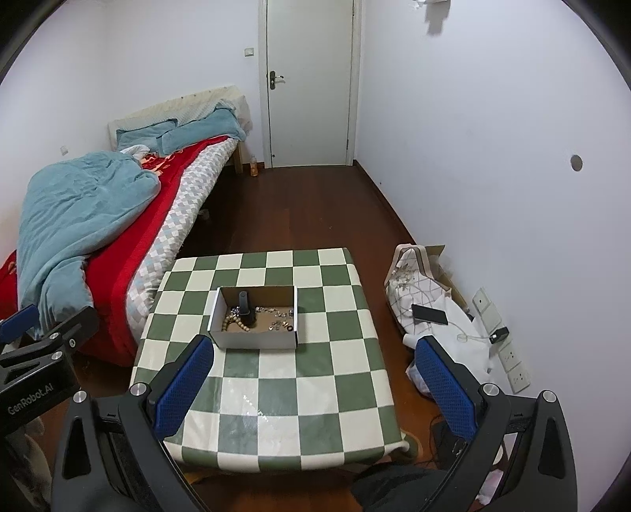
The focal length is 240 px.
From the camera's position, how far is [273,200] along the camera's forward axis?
1.84 m

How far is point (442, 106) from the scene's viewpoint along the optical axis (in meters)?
0.83

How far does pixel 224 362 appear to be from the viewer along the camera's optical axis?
17.94 inches

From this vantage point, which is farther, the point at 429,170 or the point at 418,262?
the point at 429,170

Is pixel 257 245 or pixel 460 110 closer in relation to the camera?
pixel 460 110

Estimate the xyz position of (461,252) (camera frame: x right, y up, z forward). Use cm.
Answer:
(63.5, 6.5, 90.8)

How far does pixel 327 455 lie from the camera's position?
32.7cm

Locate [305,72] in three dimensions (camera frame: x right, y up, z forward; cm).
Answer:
(-7.2, 176.8, 167.4)

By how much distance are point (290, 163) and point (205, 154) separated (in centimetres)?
114.0

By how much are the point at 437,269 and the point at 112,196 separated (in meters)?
1.46

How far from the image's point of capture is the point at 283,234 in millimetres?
1513

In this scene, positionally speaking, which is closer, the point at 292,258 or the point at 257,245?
the point at 292,258

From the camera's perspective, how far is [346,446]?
0.34 meters

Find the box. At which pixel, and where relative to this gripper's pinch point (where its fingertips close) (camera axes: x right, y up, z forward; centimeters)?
(254, 340), offset (-11.7, -10.6, 32.6)

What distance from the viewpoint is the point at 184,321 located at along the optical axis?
0.52 meters

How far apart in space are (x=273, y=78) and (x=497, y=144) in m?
1.97

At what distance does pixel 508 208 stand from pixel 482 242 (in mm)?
189

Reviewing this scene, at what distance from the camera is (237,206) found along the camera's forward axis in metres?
1.78

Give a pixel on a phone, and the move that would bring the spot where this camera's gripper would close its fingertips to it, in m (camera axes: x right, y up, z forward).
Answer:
(430,314), offset (0.436, -0.139, 0.700)
